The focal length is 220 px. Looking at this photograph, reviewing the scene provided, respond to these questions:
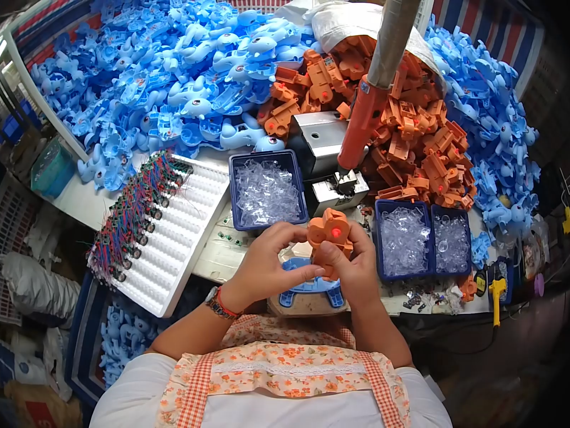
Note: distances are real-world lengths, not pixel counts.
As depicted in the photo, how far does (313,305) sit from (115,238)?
425 millimetres

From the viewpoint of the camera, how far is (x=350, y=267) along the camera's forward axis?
25.0 centimetres

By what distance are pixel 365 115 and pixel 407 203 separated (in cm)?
28.6

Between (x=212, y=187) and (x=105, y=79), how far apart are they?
2.419 feet

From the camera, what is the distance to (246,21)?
423 millimetres

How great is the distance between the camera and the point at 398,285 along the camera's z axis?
0.422m

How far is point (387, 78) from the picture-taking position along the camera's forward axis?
0.585 feet

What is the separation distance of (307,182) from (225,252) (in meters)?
0.218

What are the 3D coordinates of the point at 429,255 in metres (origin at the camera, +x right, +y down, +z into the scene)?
(0.320, 0.093, 0.399)

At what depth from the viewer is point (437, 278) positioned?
0.432 metres

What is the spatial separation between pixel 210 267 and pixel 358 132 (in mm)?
364

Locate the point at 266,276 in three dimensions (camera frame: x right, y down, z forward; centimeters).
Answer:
(-2.1, 7.7, 26.1)

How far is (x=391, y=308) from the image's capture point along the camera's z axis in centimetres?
40.1

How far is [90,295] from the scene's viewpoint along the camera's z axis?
24.10 inches

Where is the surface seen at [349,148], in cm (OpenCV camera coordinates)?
(9.7, -9.4, 30.1)

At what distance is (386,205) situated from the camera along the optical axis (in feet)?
1.432

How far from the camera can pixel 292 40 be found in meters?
0.404

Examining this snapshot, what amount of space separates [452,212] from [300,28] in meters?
0.688
